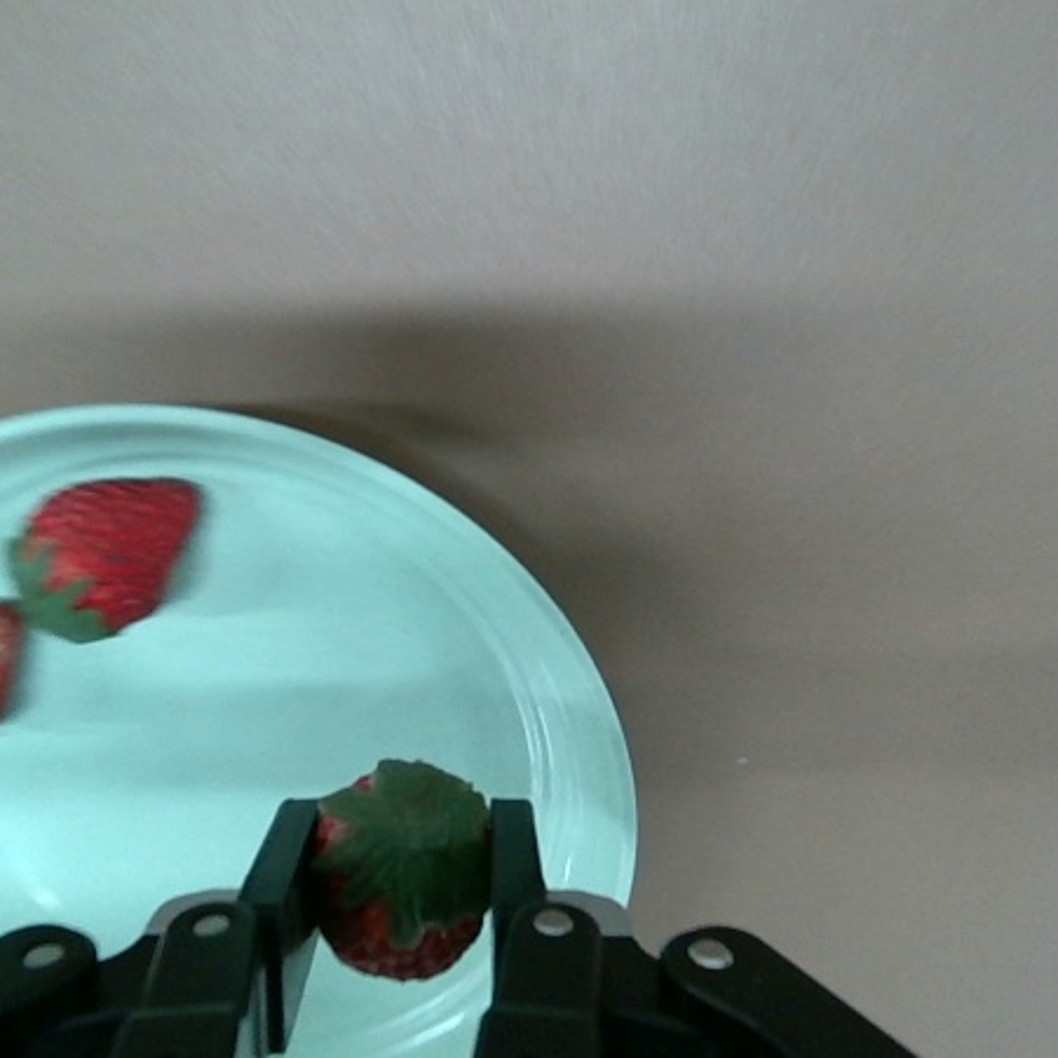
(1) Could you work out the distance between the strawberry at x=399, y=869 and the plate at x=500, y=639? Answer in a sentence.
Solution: The straight-line distance between the strawberry and the plate is 72 millimetres.
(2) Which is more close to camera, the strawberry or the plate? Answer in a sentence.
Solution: Weighing the strawberry against the plate for camera distance, the nearer is the strawberry.
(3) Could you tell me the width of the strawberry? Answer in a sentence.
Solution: The strawberry measures 27 millimetres across.
